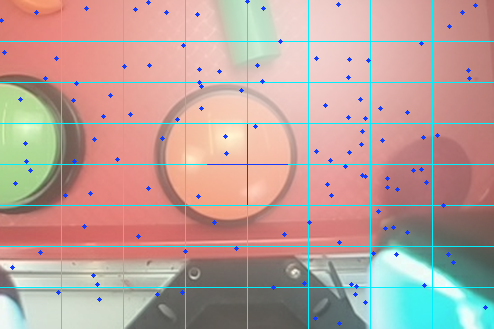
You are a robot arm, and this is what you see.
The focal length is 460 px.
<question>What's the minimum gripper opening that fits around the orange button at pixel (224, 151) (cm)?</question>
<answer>8.4cm.</answer>
